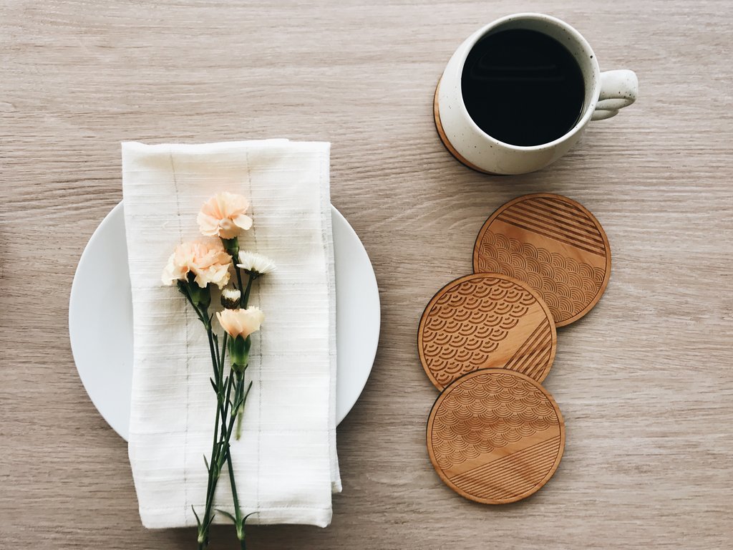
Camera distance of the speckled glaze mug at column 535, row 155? 18.9 inches
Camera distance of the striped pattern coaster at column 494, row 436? 21.5 inches
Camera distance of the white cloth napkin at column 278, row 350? 20.0 inches
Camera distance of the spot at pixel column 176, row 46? 21.6 inches
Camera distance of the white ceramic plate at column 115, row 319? 20.1 inches
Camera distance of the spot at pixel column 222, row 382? 19.8 inches
